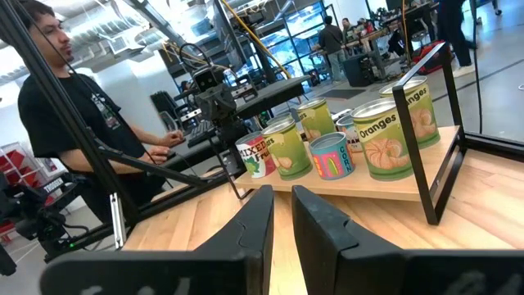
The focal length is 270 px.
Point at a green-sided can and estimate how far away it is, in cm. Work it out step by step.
Position in the image: (284, 142)
Opposite edges: (272, 156), (303, 143)
Span in pixels = √((303 - 272)² + (156 - 143)²) = 34 px
Actual span ≈ 6.2 cm
Distance = focal length × actual span / span in pixels = 270 × 6.2 / 34 = 49.2 cm
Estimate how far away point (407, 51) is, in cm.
433.9
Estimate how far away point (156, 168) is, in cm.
74.1
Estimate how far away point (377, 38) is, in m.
4.615
